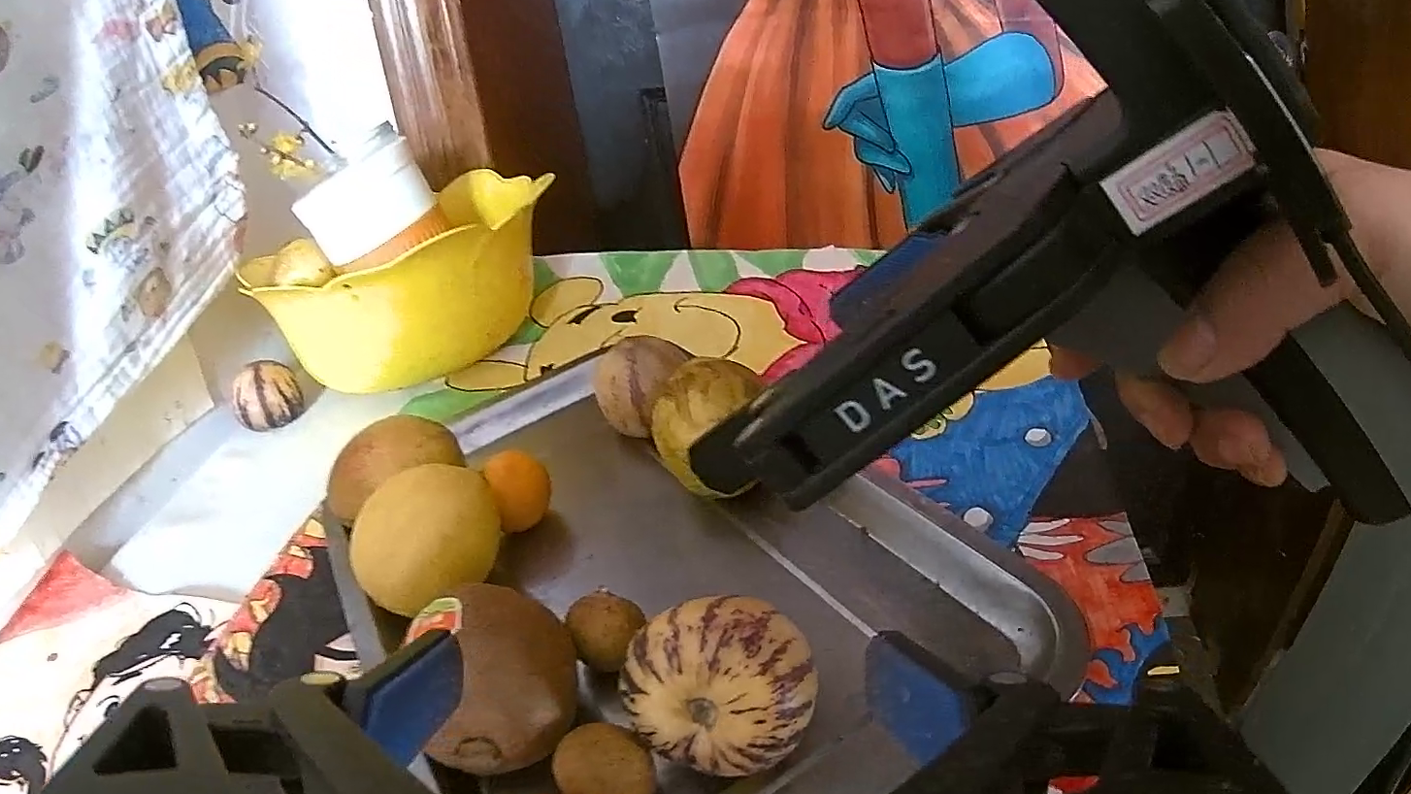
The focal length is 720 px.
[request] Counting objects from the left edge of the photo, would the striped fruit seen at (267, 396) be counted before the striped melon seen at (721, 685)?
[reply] Yes.
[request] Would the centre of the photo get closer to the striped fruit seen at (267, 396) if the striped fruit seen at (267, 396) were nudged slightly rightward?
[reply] Yes.
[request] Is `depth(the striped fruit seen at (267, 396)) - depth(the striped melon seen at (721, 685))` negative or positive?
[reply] Positive.
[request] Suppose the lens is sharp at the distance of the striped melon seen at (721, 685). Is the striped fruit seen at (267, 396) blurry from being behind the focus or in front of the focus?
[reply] Behind the focus.
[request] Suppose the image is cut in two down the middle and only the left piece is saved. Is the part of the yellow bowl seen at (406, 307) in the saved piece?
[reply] Yes.
